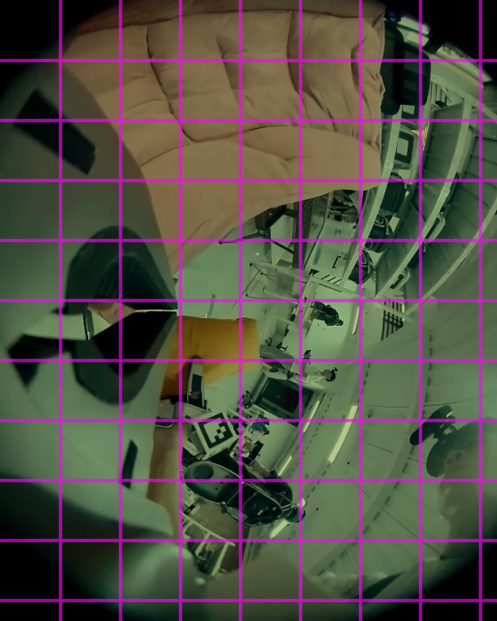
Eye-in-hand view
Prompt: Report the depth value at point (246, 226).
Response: 126 cm.

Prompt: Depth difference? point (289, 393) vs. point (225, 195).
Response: 443 cm.

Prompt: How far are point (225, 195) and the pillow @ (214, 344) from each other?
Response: 31 cm.

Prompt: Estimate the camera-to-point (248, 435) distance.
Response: 307 cm.

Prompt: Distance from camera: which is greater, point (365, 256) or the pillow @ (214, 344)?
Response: Point (365, 256).

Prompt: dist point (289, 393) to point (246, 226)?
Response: 522 cm.

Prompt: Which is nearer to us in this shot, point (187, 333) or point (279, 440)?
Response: Point (187, 333).

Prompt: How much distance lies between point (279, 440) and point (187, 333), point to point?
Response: 584 cm.

